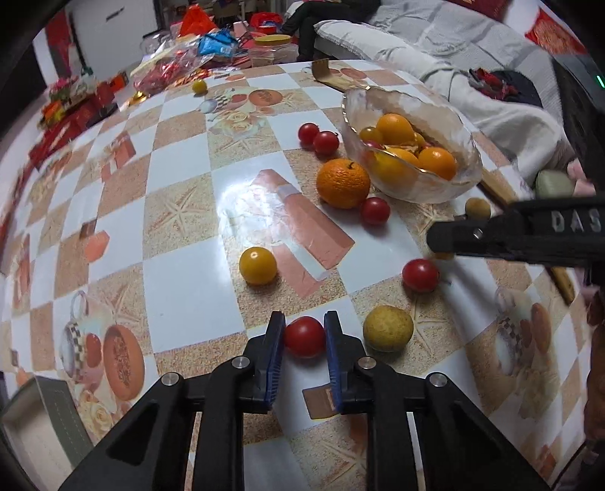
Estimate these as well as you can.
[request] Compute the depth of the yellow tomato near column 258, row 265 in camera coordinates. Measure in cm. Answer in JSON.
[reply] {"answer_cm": 12.6}
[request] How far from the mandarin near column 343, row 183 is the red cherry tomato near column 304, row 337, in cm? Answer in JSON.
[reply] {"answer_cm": 9.5}
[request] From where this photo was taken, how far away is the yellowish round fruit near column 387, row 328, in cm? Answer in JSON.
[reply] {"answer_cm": 10.8}
